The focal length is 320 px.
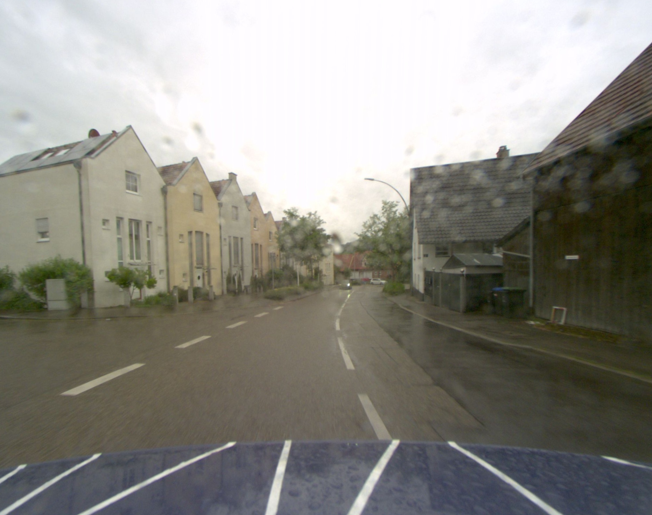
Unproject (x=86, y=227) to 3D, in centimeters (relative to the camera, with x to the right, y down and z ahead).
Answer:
(-1201, -151, 1469)

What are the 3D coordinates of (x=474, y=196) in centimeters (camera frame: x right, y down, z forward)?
(906, -374, 2170)

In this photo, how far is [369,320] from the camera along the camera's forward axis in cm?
1321

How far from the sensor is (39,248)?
15.5 metres

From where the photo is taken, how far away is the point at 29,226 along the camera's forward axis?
51.6ft

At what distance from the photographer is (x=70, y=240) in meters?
14.9

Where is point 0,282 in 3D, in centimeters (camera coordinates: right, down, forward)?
(-1674, 123, 1434)

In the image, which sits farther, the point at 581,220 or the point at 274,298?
the point at 274,298

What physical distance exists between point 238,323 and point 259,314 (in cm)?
239

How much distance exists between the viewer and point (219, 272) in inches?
965

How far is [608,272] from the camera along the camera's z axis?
29.5 ft

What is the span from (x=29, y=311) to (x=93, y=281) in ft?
9.80

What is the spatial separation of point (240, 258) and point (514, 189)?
20.7m

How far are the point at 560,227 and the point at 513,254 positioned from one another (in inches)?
101

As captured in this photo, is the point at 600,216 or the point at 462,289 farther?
the point at 462,289

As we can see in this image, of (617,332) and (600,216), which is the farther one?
(600,216)

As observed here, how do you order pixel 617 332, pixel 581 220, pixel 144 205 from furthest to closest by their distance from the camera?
pixel 144 205
pixel 581 220
pixel 617 332

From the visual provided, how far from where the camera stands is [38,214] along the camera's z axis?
15.5 m

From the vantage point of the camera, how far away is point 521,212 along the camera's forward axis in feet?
66.0

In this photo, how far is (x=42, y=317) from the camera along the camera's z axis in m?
11.6

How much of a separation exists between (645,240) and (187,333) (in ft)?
38.8

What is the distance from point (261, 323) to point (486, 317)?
29.2ft

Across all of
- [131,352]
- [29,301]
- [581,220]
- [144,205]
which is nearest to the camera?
[131,352]
